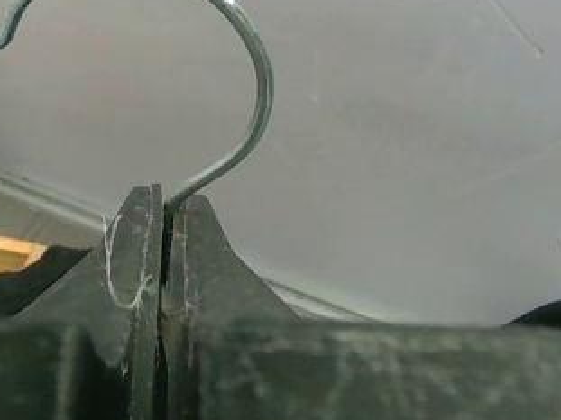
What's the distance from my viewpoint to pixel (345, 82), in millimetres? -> roughly 588 mm
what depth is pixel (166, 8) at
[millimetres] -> roughly 597 mm
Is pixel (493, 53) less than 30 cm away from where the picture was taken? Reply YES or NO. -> NO
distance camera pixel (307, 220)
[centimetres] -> roughly 72.2 cm
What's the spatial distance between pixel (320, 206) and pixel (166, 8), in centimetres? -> roughly 24.2 cm
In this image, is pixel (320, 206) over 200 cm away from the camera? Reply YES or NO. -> NO
